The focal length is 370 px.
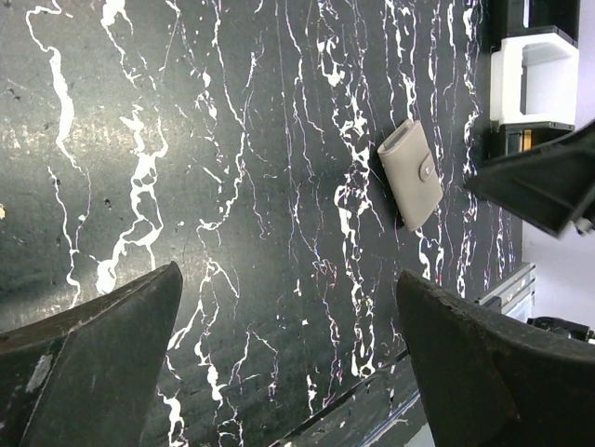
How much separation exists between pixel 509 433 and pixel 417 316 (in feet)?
0.166

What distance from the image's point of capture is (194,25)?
244mm

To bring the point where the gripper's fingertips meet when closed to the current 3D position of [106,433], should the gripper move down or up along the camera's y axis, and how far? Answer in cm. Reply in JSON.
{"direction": "down", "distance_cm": 3.4}

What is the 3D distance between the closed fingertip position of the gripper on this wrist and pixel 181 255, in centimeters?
12.4

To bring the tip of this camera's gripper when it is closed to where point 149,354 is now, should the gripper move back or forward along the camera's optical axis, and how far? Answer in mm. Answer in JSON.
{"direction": "back", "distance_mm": 32}

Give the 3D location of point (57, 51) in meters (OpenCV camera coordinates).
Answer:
(-0.126, -0.094, 0.194)

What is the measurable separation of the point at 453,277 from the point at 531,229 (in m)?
0.350

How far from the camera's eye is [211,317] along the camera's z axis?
26.9 centimetres

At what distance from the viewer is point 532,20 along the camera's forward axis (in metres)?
0.636

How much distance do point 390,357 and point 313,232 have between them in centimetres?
20.6

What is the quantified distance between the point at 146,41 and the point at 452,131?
41.1 cm

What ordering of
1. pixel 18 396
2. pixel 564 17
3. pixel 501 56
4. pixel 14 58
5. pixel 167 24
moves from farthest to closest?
pixel 564 17 → pixel 501 56 → pixel 167 24 → pixel 14 58 → pixel 18 396

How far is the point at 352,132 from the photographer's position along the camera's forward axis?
35.9 centimetres

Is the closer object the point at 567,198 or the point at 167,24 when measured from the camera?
the point at 167,24

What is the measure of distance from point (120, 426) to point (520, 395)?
0.098m

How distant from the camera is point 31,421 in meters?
0.067

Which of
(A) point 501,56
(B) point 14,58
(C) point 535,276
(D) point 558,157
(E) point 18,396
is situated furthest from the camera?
(C) point 535,276

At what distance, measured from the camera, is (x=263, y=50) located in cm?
28.3

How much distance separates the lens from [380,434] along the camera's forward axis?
1.392 ft

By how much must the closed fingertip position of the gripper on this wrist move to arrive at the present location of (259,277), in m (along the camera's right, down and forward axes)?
(-0.023, 0.023, 0.146)

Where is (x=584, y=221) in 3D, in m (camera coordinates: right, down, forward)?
(0.224, -0.004, 0.275)

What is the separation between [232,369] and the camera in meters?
0.285

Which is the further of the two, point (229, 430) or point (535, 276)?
point (535, 276)

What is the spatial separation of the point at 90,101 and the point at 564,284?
0.868 m

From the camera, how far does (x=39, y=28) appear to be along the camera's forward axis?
0.189 m

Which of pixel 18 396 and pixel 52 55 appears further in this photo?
pixel 52 55

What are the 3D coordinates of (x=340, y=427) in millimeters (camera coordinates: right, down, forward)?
(53, 214, 383)
